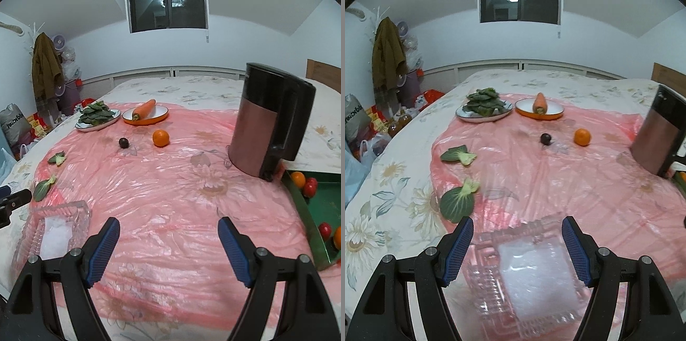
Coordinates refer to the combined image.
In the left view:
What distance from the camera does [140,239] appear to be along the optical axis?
20.5cm

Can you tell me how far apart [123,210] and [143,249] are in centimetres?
8.3

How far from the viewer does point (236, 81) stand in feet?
3.79

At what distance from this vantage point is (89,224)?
23.4cm

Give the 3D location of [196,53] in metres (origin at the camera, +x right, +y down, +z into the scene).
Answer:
(0.306, -1.399, 1.534)

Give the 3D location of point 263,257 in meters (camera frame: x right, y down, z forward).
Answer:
(0.048, 0.044, 0.064)

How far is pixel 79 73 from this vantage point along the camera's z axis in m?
1.68

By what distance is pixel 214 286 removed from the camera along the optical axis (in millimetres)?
147

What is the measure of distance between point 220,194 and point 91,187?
253mm

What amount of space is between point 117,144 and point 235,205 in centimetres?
33.5

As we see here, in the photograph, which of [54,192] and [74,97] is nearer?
[54,192]

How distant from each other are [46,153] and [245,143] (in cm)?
56.6

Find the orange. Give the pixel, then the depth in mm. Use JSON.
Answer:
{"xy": [160, 137], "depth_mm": 399}

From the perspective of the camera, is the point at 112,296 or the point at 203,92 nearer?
the point at 112,296

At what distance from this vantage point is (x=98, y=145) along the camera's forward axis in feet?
1.38

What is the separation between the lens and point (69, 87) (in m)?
1.63

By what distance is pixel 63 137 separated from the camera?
19.05 inches

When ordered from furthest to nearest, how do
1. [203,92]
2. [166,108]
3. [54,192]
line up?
[203,92]
[166,108]
[54,192]
